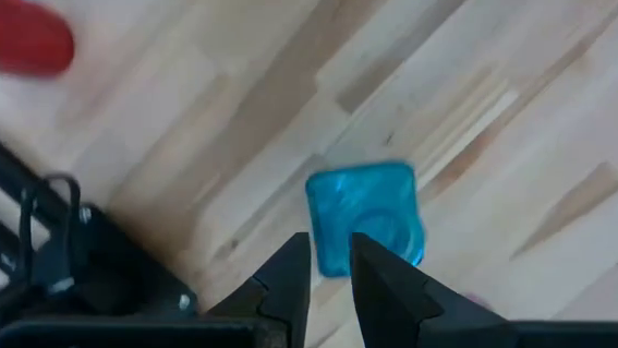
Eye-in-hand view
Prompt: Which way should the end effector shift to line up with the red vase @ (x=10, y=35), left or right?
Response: Looks like left.

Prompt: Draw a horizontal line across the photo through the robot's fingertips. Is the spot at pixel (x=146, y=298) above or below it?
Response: The spot at pixel (x=146, y=298) appears below the robot's fingertips in the photo.

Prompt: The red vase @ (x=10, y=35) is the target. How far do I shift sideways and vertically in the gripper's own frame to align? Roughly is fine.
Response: The gripper should go 20 cm to the left and 7 cm up.

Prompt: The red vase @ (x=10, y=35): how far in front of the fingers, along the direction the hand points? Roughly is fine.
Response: Still 14 cm.

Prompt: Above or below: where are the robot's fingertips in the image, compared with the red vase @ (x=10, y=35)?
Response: The robot's fingertips appear below the red vase @ (x=10, y=35) in the image.

